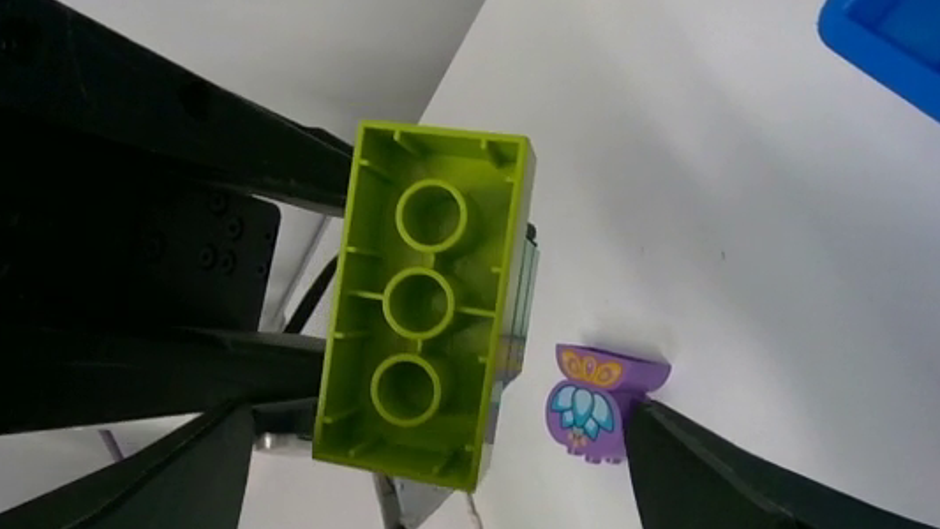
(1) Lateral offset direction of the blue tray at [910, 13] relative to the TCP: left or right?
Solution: right
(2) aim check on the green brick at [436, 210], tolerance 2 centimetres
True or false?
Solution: false
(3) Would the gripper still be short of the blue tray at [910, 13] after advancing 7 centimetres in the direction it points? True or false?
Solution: true
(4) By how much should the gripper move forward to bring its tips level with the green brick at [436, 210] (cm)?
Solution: 1.9 centimetres
